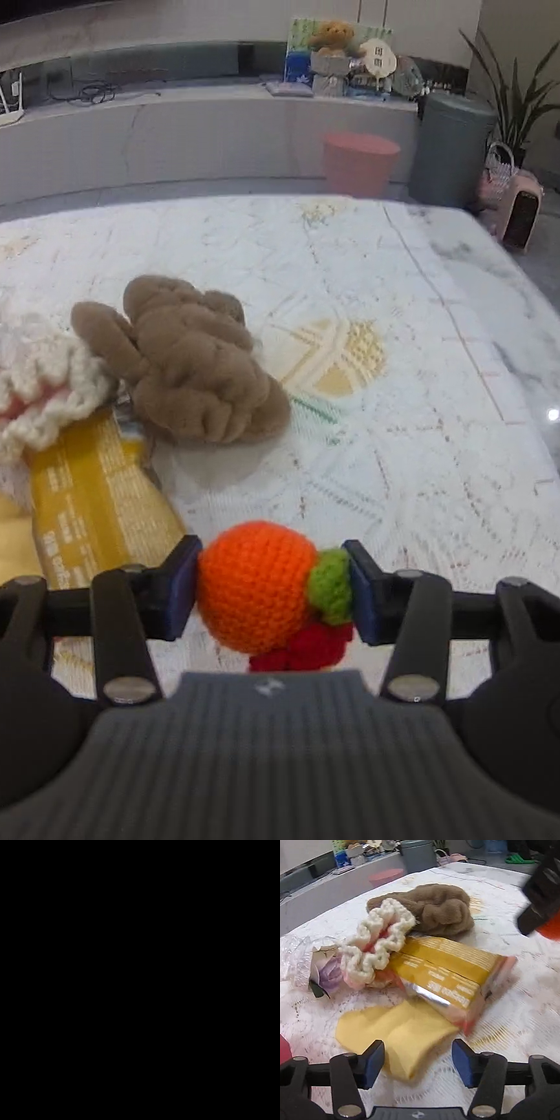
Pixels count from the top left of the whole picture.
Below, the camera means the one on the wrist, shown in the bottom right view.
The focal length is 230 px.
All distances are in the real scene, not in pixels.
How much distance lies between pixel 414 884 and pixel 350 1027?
0.393 meters

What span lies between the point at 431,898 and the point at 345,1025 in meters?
0.145

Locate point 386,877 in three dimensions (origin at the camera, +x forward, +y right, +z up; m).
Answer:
(1.274, -0.199, 0.618)

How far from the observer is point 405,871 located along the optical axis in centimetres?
164.5

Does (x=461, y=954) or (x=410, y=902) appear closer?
(x=461, y=954)

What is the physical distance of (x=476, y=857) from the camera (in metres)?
2.129

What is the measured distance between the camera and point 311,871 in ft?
4.986

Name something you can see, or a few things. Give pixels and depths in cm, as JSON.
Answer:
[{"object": "yellow cloth", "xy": [392, 1033], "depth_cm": 16.9}, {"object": "purple flower", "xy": [325, 969], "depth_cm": 21.3}]

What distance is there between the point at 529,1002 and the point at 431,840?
160.8 centimetres

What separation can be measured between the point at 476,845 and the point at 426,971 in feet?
8.409

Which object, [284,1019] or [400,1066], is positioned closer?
[400,1066]

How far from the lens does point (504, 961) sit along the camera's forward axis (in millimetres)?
190

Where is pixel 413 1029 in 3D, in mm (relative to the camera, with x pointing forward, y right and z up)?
(168, -5, -37)

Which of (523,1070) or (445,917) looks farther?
(445,917)

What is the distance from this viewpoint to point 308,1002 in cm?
24.0

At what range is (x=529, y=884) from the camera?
8.8 centimetres

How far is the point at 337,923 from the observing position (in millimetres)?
403

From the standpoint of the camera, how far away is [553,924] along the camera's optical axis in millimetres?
132
